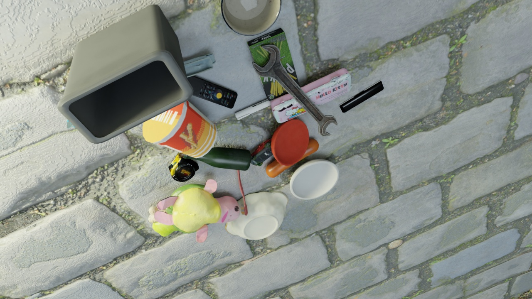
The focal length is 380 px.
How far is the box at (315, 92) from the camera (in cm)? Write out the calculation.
Edge pixels: (272, 113), (350, 78)
Real size across the view ≈ 20.4 cm
Size in pixels = √((350 − 272)² + (113 − 78)²) = 85 px
Depth = focal length × real size ÷ size in pixels = 380 × 20.4 ÷ 85 = 91.2 cm
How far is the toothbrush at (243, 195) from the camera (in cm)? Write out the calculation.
Edge pixels: (239, 170), (246, 215)
Real size across the view ≈ 12.6 cm
Size in pixels = √((246 − 239)² + (215 − 170)²) = 46 px
Depth = focal length × real size ÷ size in pixels = 380 × 12.6 ÷ 46 = 104.1 cm
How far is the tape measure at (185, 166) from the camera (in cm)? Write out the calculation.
Edge pixels: (190, 158), (175, 180)
Real size across the view ≈ 6.7 cm
Size in pixels = √((190 − 175)² + (180 − 158)²) = 27 px
Depth = focal length × real size ÷ size in pixels = 380 × 6.7 ÷ 27 = 94.3 cm
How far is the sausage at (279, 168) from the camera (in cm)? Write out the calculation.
Edge pixels: (266, 173), (317, 141)
Real size across the view ≈ 16.4 cm
Size in pixels = √((317 − 266)² + (173 − 141)²) = 60 px
Depth = focal length × real size ÷ size in pixels = 380 × 16.4 ÷ 60 = 103.9 cm
